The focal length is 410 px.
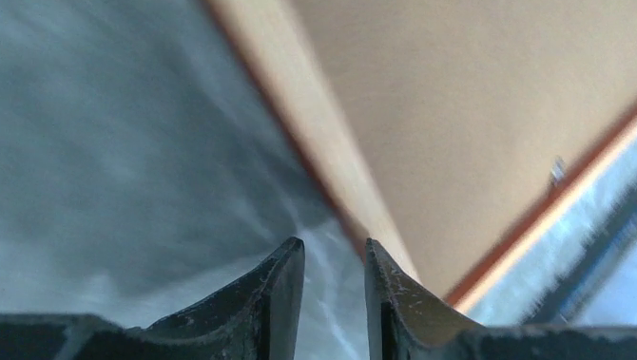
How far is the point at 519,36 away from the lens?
0.171 meters

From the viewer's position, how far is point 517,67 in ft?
0.584

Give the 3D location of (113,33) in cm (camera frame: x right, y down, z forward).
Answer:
(-4.7, -3.4, 10.0)

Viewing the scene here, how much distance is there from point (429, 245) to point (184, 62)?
5.47 inches

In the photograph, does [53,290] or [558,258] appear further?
[558,258]

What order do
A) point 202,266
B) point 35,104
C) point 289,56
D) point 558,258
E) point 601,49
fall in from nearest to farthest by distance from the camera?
point 35,104 → point 289,56 → point 202,266 → point 601,49 → point 558,258

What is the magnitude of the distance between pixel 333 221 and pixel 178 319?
0.094 m

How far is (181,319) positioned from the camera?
76 mm

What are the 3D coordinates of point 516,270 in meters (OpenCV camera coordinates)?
(0.142, 0.065, 0.282)

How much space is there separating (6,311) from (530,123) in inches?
8.65

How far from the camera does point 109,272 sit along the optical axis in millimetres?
124

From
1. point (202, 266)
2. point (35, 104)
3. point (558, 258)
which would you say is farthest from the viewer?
point (558, 258)

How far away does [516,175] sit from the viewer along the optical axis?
0.704ft

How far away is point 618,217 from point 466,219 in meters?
0.248

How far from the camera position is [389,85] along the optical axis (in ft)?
0.471

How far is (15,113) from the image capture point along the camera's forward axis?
0.097m

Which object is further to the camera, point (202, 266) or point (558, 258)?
point (558, 258)

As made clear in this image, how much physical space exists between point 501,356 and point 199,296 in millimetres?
129

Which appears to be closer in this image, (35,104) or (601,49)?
(35,104)

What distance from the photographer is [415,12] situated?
0.136 m

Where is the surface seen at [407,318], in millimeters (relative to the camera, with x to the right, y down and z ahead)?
(16, 26, 74)

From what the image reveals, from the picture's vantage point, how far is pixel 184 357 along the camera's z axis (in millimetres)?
44

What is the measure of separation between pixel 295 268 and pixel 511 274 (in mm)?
220
